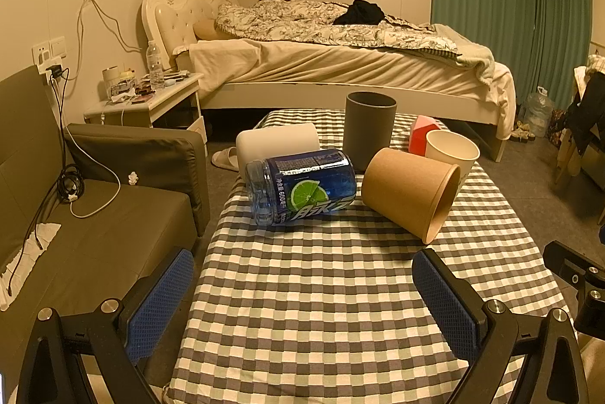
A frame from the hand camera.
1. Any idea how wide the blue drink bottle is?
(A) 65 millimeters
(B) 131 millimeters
A
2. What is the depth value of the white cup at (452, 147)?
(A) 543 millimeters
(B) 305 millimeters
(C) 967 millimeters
B
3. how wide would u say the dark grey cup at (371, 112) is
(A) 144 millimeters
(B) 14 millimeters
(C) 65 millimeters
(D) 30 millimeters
C
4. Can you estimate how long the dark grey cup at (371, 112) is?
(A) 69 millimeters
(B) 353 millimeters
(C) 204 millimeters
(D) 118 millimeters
D
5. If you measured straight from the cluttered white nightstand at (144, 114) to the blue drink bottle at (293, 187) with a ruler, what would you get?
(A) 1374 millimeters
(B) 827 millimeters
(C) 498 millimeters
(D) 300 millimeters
B
